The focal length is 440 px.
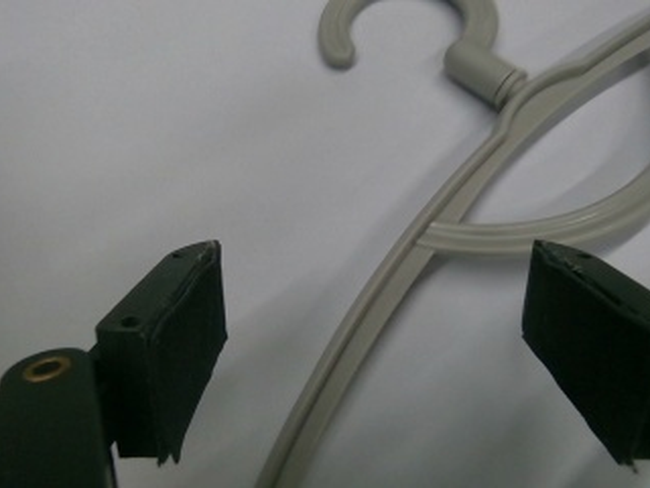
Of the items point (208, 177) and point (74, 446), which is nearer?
point (74, 446)

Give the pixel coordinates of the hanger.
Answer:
(508, 92)

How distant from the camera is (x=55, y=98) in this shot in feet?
0.537

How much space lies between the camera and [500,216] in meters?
0.133

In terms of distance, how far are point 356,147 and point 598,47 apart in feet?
0.288

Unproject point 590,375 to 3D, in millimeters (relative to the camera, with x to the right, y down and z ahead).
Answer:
(46, 23, 76)

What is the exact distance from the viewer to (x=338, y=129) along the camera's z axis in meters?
0.150

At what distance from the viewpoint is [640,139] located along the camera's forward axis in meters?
0.141

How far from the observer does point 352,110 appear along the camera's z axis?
0.152 metres

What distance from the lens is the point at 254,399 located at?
0.385 feet

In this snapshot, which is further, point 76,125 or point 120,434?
point 76,125

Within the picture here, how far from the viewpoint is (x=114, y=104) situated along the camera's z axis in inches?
6.32

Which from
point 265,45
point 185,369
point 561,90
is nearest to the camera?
point 185,369

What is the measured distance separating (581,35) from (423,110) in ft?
0.224

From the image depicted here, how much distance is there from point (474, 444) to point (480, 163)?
3.08 inches

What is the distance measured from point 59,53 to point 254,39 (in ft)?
0.254

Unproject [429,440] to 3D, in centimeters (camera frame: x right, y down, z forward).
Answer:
(2.6, 4.9, 11.1)

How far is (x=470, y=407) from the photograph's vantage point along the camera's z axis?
0.371 ft
